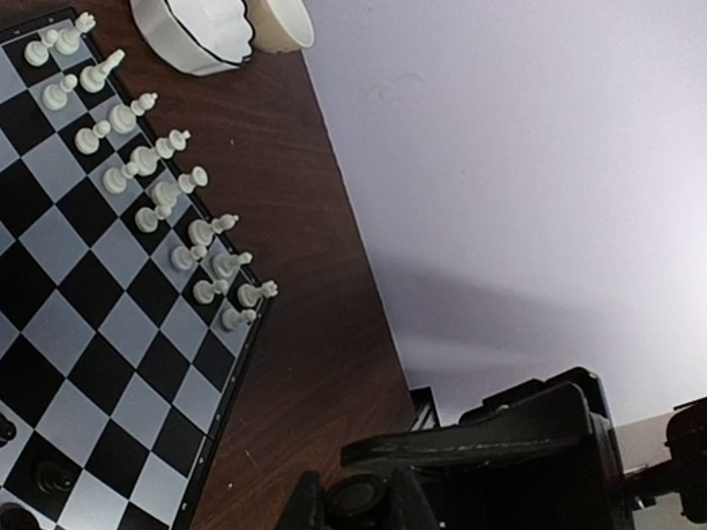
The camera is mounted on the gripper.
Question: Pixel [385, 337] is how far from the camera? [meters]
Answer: 0.611 m.

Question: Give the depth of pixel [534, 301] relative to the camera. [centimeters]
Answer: 61.4 cm.

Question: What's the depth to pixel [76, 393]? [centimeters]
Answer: 18.7 cm.

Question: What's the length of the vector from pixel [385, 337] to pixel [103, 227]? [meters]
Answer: 0.440 m.

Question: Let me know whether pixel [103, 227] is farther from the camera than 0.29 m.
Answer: No.

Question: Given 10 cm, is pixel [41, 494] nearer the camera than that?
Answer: No.

